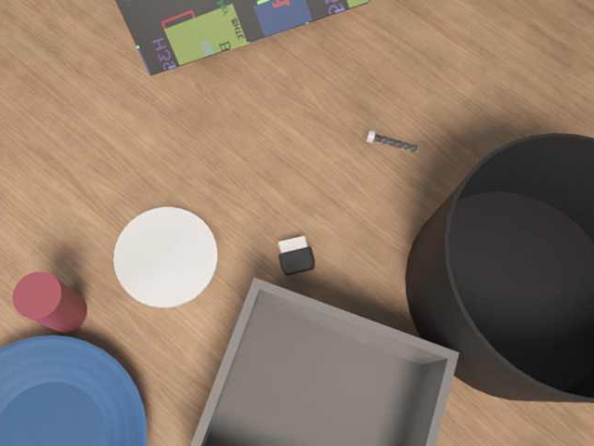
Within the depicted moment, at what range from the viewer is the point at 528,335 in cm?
52.1

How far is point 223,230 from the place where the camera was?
1.731ft

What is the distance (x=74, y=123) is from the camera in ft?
1.794

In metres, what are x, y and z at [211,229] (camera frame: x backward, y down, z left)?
(-0.527, 0.006, 0.079)

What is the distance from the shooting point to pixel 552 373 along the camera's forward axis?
51.2cm

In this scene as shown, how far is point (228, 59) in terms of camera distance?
0.584 m

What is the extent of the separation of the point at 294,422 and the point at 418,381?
4.36 inches

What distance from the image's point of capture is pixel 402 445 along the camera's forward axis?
1.562 feet

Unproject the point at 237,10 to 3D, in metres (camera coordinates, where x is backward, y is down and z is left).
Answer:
(-0.439, -0.162, 0.046)

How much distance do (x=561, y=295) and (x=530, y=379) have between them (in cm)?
16.6

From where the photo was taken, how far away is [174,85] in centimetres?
56.9

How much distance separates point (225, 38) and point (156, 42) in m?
0.061

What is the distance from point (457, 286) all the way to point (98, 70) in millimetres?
404

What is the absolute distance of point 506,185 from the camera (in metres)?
0.546

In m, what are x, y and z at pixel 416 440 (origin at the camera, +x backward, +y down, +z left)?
(-0.446, 0.166, -0.091)

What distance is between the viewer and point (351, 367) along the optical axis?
49.8 cm

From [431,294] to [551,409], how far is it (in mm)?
162
